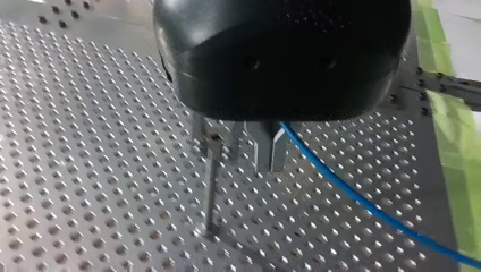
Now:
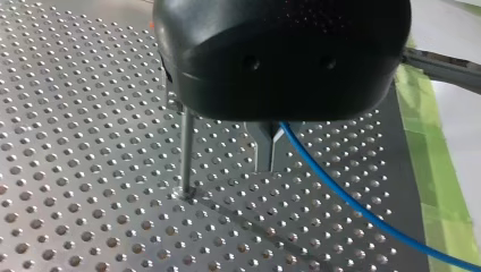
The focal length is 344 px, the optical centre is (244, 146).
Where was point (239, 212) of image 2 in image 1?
[262, 252]
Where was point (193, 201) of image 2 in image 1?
[215, 239]
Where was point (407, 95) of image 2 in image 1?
[446, 128]
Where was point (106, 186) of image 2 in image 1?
[130, 221]
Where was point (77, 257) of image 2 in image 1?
out of view
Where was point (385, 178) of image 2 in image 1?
[419, 219]
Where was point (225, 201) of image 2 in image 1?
[248, 240]
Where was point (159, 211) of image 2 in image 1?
[180, 249]
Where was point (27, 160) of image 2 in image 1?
[59, 194]
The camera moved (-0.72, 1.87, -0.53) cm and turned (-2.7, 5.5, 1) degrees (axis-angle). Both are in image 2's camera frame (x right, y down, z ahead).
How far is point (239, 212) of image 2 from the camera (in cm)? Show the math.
Same point in image 1: (262, 252)
Lens distortion: small
With the camera's turn undone = (262, 252) rotated by (2.7, -5.5, -1) degrees = (231, 234)
Disparity in y = 234 - 212 = 22 px
Pixels from centre = 234 - 146 = 88 px
Depth = (focal length * move down - pixels from centre * move ahead) / disparity = (344 * 1.87 - 88 * (-0.53)) / 22 = (643.28 - (-46.64)) / 22 = 689.92 / 22 = 31.4 cm
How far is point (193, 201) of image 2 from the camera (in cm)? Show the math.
Same point in image 1: (215, 239)
Lens distortion: small
With the camera's turn undone = (215, 239) rotated by (2.7, -5.5, -1) degrees = (183, 224)
Disparity in y = 224 - 201 = 23 px
Pixels from centre = 224 - 146 = 78 px
Depth = (focal length * move down - pixels from centre * move ahead) / disparity = (344 * 1.87 - 78 * (-0.53)) / 23 = (643.28 - (-41.34)) / 23 = 684.62 / 23 = 29.8 cm
